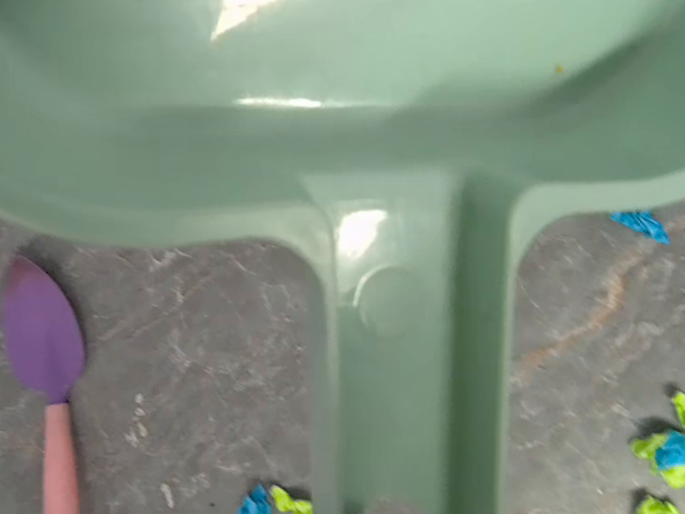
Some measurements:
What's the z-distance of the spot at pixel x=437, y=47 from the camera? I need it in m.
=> 0.095 meters or so.
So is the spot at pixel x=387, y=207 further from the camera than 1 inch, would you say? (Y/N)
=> Y
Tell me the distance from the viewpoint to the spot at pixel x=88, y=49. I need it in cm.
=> It's about 8.1 centimeters away.
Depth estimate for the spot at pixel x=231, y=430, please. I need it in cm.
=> I'd say 44.4 centimeters.
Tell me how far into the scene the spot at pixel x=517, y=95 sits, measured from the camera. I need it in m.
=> Close to 0.101 meters.
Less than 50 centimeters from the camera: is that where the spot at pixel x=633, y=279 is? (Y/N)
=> Y
